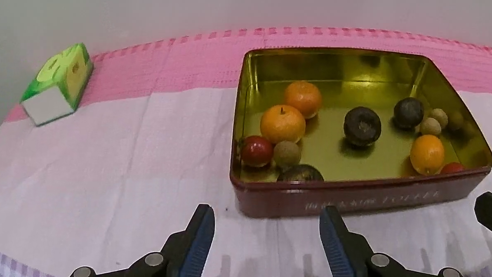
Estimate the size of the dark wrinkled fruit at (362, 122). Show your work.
True span: about 3.9 cm
Opposite edges: (362, 106), (362, 147)
Apparent span = 147 - 106 = 41 px
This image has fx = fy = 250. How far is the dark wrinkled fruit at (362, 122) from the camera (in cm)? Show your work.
Distance from the camera = focal length * true span / apparent span = 250 * 3.9 / 41 = 23.8 cm
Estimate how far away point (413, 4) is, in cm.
35.1
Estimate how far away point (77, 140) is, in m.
0.270
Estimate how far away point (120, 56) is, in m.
0.396
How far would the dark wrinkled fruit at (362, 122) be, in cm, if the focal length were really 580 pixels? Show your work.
Distance from the camera = focal length * true span / apparent span = 580 * 3.9 / 41 = 55.2 cm
